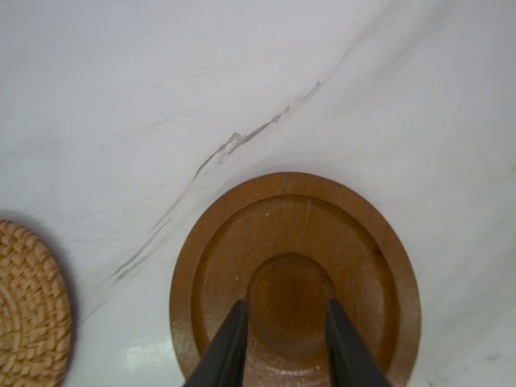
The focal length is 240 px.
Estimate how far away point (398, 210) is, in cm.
11.2
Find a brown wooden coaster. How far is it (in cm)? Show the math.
Position in the image: (290, 244)
Opposite edges: (171, 289), (417, 289)
Span in the image = 417 - 171 = 246 px
Actual span ~ 10.7 cm
Depth = focal length * actual span / span in the image = 240 * 10.7 / 246 = 10.4 cm
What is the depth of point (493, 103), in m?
0.11
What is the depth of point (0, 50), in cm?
14.1
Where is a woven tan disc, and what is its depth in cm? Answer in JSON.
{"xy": [8, 304], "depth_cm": 12.0}
